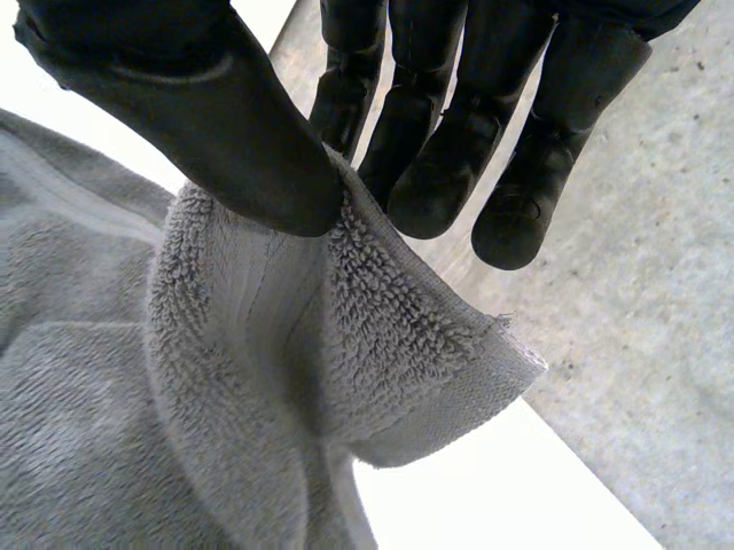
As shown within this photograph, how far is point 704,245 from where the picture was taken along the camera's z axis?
19.34 inches

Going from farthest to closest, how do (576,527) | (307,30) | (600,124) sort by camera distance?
(307,30)
(600,124)
(576,527)

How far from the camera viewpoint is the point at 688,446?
49.5 centimetres

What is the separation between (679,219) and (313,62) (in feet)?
2.129

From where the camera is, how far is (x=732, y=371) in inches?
18.69

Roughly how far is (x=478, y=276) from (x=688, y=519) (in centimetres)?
36.2

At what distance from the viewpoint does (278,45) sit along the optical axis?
88.7 centimetres

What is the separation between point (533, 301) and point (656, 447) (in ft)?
0.699

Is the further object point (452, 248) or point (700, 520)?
point (452, 248)

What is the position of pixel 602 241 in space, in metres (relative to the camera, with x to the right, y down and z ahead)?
(0.294, -0.037, 0.550)

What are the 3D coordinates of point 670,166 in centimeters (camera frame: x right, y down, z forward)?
(35.1, -12.0, 51.1)

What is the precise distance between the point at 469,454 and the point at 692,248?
34.0 centimetres

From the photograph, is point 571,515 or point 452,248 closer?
point 571,515

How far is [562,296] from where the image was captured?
57.7 centimetres

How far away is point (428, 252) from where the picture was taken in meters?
0.689

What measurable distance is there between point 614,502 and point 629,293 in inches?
9.60

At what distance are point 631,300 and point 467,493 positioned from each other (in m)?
0.316

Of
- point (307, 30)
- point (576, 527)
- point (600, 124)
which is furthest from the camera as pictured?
point (307, 30)

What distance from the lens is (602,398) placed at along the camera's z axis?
0.547 metres

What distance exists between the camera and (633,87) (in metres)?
0.534

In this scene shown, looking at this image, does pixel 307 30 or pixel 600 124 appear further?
pixel 307 30

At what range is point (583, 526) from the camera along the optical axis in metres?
0.441

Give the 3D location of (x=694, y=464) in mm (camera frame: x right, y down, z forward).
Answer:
(365, 213, 492)
